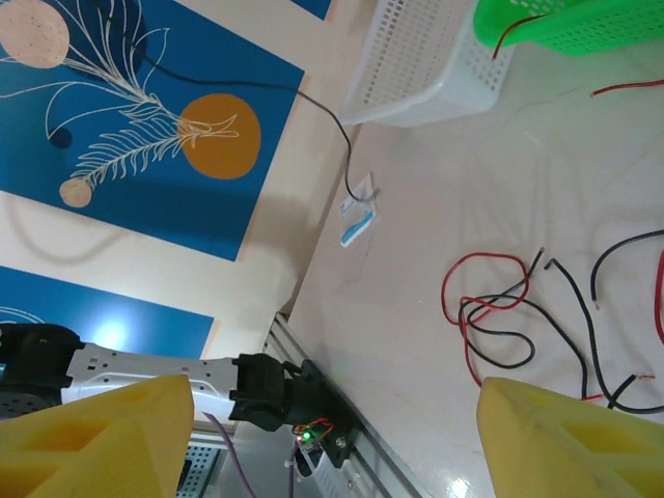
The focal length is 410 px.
How much should the end effector move right or left, up or down, and forward or back to get to the green basket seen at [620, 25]?
right by 0.221 m / up by 0.086 m / forward by 0.292 m

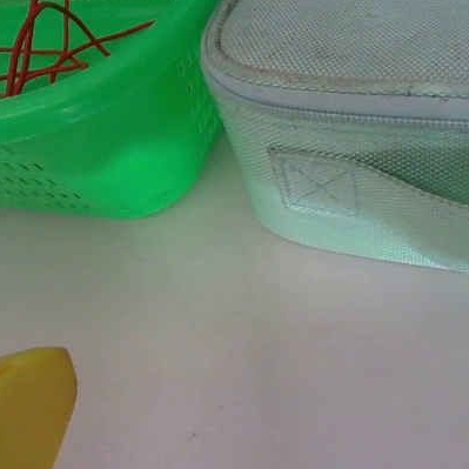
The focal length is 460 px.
How much should the end effector move right or left, up or down, and forward or back to get to the green basket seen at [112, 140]?
left by 0.068 m / up by 0.020 m / forward by 0.089 m

